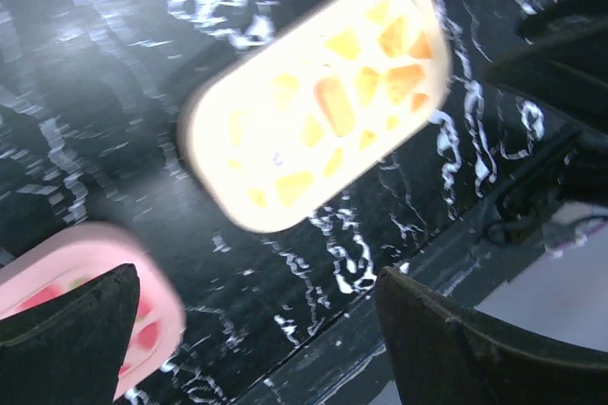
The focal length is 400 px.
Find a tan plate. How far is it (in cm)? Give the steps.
Position in the image: (310, 110)
Edges: (279, 39), (370, 167)
Size in pixels = sqrt((370 - 279)^2 + (167 - 39)^2) = 157 px
Physical size ≈ 10.3 cm
Distance from the camera = focal length * physical size / size in pixels = 400 * 10.3 / 157 = 26.2 cm
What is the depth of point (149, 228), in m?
0.277
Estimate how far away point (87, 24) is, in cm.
22.7
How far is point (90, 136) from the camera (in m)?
0.246
